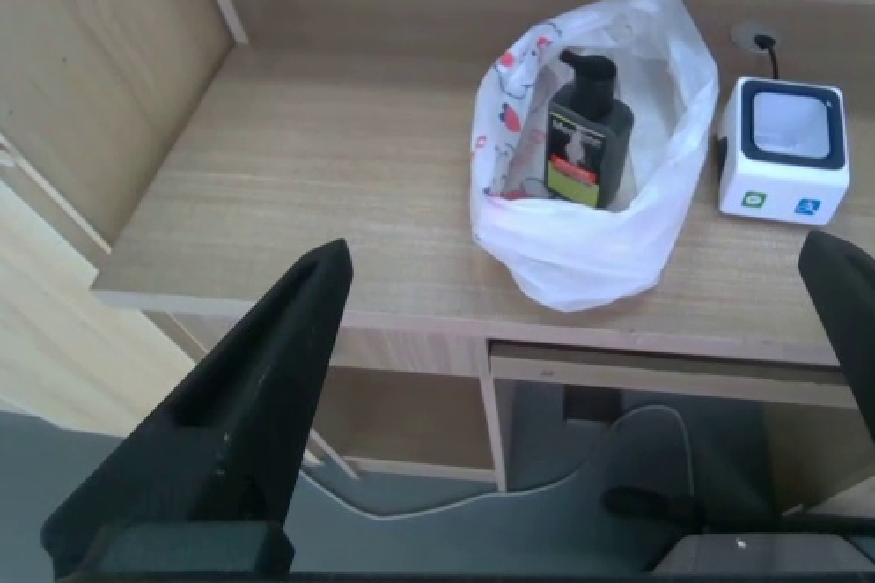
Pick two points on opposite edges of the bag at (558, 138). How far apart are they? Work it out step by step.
Real span ≈ 18.8 cm
Endpoints: (473, 123), (702, 165)
Span in the image = √((702 - 473)² + (165 - 123)²) = 233 px
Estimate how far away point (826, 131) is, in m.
0.487
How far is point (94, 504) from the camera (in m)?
0.070
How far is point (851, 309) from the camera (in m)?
0.110
